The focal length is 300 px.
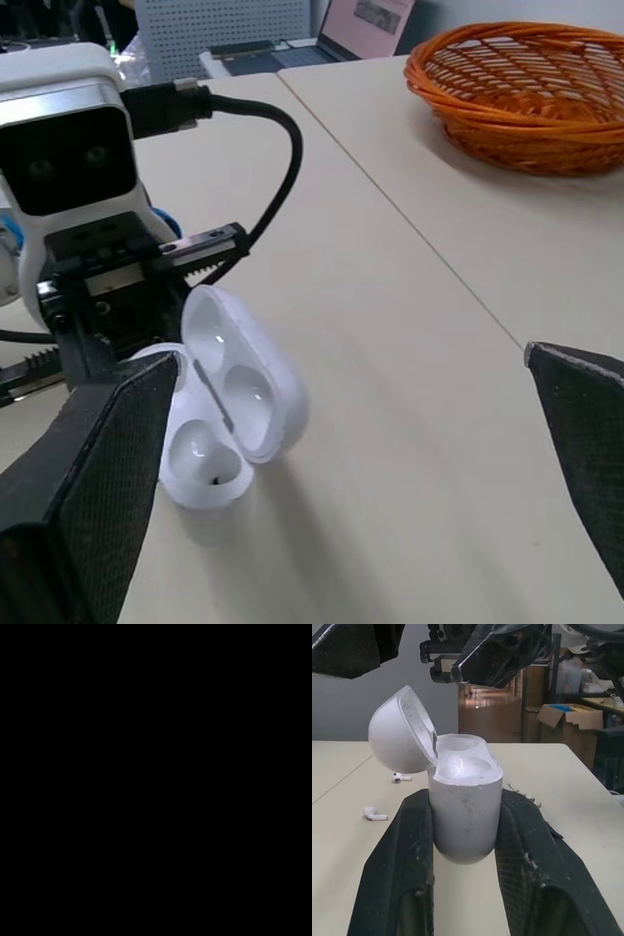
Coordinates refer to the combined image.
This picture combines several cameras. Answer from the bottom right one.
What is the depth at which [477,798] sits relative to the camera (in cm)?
7.5

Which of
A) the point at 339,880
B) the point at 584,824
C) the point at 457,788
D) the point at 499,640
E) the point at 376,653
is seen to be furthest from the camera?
the point at 584,824

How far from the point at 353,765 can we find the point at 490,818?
1.643 ft

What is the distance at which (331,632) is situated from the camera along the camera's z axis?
0.401 ft

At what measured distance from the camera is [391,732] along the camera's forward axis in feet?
0.237

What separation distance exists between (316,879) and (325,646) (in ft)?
0.671

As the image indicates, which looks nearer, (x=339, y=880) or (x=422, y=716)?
(x=422, y=716)

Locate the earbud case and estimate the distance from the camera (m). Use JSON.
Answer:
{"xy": [464, 810], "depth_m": 0.076}

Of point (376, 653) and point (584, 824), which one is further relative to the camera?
point (584, 824)

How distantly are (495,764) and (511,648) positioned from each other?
4.7 centimetres

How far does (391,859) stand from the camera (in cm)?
6.4

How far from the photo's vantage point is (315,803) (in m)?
0.381

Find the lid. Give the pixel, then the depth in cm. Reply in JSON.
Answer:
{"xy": [398, 732], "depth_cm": 7.2}

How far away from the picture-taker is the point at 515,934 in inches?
2.83

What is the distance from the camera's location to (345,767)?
20.42 inches

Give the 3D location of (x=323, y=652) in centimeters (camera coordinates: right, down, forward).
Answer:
(-6.3, -5.5, 11.9)

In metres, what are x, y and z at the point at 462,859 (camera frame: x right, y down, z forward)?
(-0.002, 0.023, 0.084)

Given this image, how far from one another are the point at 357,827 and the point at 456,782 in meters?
0.287

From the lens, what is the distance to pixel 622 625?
0.788 feet
